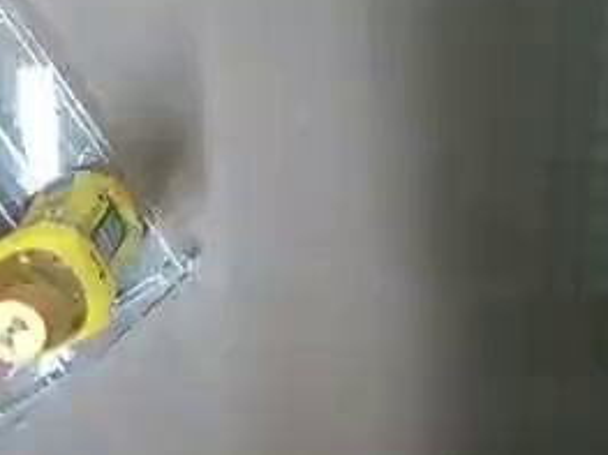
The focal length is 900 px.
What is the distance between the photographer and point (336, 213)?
1.927 feet

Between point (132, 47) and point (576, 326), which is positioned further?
point (576, 326)

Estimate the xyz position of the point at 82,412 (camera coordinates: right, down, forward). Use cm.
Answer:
(-15.5, 13.0, 60.8)

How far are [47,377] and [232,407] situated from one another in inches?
5.09

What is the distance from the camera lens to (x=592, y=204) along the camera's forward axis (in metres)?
0.598

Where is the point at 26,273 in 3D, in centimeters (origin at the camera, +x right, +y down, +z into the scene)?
(-12.5, 2.1, 39.3)

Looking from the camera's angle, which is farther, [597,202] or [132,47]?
[597,202]

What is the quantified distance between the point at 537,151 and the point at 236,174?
18.5 centimetres

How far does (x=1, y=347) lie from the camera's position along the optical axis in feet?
1.197

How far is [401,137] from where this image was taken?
57.9cm

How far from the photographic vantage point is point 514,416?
2.066ft

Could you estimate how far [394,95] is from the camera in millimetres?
572

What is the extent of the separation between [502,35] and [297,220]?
165 millimetres

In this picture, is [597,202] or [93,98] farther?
[597,202]

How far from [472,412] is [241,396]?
0.512ft

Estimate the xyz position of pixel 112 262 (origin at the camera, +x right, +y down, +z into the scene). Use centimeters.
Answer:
(-10.0, 1.8, 45.8)

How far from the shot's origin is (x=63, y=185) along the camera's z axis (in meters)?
0.535

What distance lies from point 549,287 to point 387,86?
0.168 metres

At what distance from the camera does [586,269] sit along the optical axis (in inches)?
23.93

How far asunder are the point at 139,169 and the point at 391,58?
0.556 ft

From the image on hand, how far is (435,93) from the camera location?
0.574 meters
